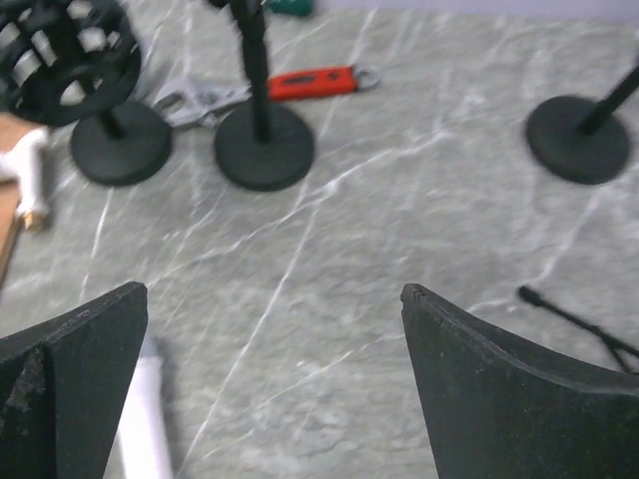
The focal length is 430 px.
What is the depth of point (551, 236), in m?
0.42
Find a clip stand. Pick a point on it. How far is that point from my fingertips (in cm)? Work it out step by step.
Where the fingertips would meet: pixel (271, 292), depth: about 14.9 cm
Clip stand: pixel (123, 134), depth: about 45.8 cm
Ahead = object depth - fingertip depth = 45.8 - 14.9 = 30.9 cm
Right of the fingertips: about -16.9 cm
Down from the fingertips: about -12.8 cm
Straight-line distance = sqrt(ahead^2 + right^2 + down^2) = sqrt(30.9^2 + (-16.9)^2 + (-12.8)^2) = 37.5 cm
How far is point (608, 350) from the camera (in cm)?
37.2
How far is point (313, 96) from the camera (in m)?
0.49
